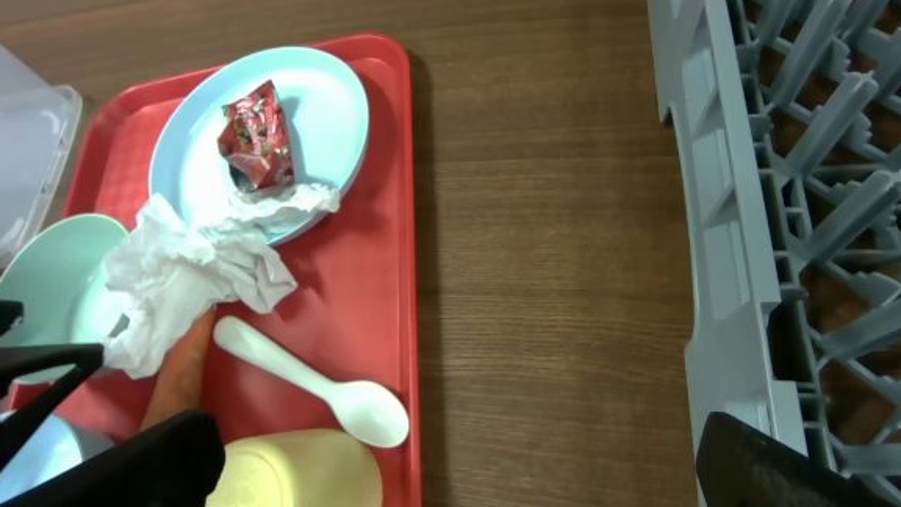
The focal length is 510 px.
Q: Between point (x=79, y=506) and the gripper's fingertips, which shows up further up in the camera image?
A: the gripper's fingertips
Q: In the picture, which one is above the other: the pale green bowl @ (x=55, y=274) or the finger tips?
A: the pale green bowl @ (x=55, y=274)
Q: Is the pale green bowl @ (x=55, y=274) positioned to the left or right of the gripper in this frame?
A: left
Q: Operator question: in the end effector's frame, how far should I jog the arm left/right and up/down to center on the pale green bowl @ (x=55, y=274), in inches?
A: left: 11.6 inches, down: 3.9 inches
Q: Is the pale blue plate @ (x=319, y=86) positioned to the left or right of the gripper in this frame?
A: left
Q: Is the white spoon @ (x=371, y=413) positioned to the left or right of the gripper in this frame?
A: left
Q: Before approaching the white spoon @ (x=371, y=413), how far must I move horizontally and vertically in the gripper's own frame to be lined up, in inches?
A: left: 1.9 inches, down: 5.4 inches
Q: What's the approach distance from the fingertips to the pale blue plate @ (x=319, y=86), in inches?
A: about 13.8 inches
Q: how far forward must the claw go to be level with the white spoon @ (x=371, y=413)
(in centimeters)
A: about 15.5 centimeters
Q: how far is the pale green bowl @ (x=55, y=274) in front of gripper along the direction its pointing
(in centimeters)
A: about 25.4 centimeters
